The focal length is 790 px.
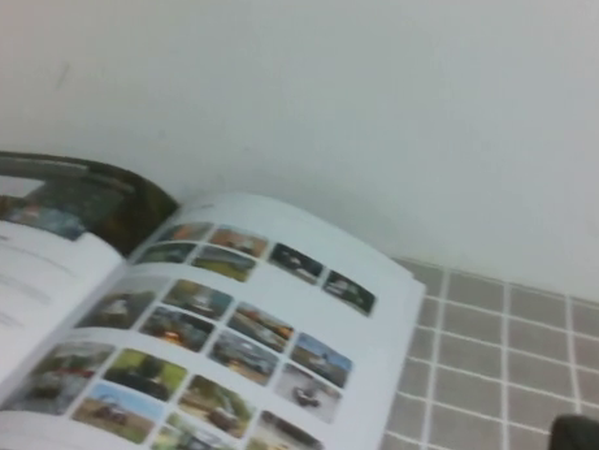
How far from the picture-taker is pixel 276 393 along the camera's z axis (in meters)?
0.441

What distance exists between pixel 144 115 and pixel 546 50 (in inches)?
11.71

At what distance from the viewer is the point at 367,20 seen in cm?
54.8

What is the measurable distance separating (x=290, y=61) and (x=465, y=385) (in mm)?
258

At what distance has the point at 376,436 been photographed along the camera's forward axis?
45.3 centimetres

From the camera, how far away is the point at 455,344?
550 millimetres

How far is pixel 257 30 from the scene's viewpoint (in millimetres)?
567

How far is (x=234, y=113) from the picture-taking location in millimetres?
602

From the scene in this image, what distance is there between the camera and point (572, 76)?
54.3 cm

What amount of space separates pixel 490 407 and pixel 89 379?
9.86 inches

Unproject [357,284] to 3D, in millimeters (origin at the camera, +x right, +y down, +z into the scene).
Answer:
(41, 42, 553)

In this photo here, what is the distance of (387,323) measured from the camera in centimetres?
53.8

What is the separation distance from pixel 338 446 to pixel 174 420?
0.095 meters

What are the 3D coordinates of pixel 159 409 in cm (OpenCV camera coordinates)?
(-7.2, 9.5, 40.2)

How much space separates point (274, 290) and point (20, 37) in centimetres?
28.5

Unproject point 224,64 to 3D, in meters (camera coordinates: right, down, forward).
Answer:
(-0.055, -0.117, 0.584)

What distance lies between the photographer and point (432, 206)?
612 mm

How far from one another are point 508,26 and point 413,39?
0.205ft
